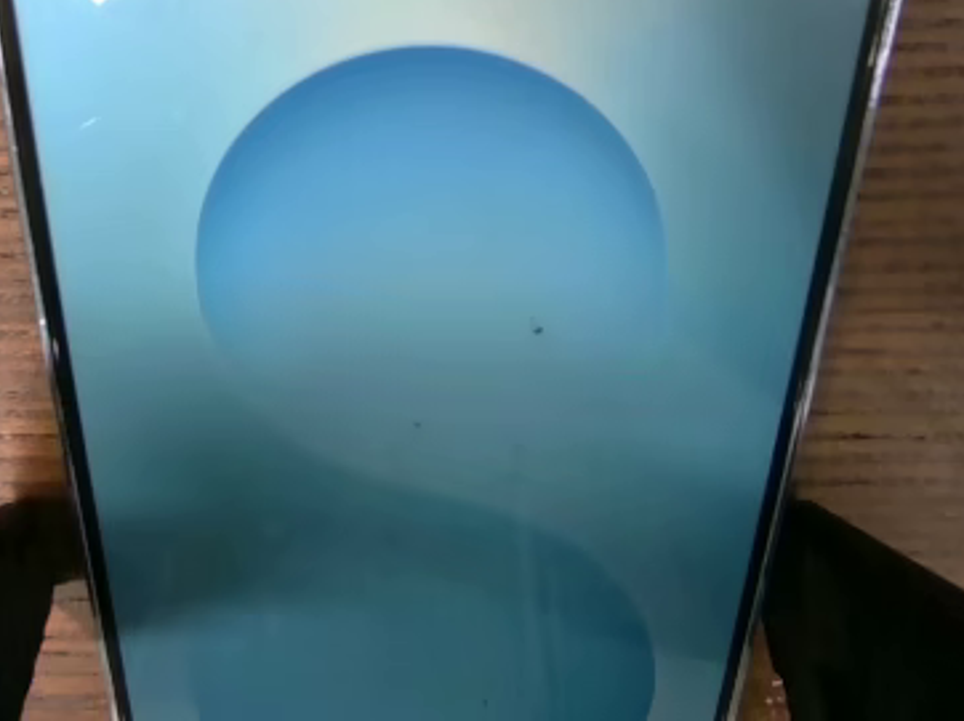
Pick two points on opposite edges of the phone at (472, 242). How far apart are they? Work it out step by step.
Real size ≈ 7.3 cm
Edges: (30, 242), (840, 242)
Size in pixels = 840 − 30 = 810 px
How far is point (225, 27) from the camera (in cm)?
6.9
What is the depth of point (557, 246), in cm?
7.5
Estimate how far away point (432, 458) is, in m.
0.08
